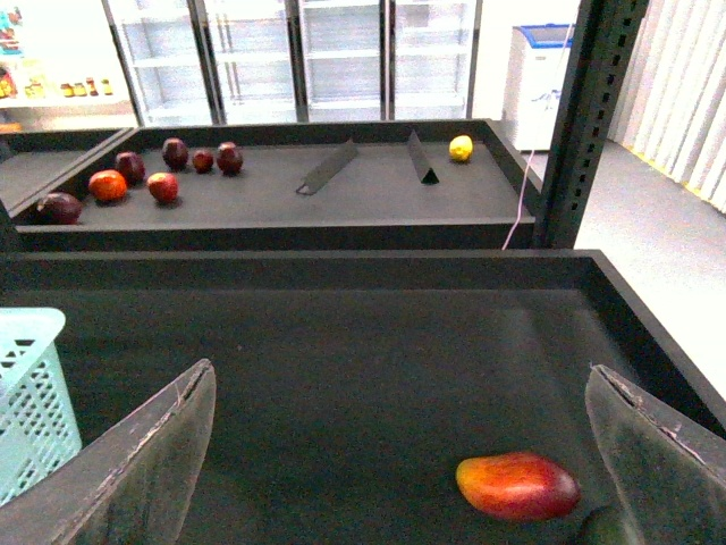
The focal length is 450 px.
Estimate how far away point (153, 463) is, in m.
0.07
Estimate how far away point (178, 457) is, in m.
0.08
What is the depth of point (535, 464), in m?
0.48
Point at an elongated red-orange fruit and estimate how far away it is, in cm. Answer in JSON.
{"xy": [517, 484], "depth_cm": 45.9}
